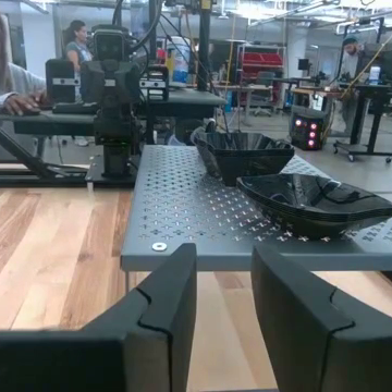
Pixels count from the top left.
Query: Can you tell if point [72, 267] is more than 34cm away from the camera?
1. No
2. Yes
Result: 2.
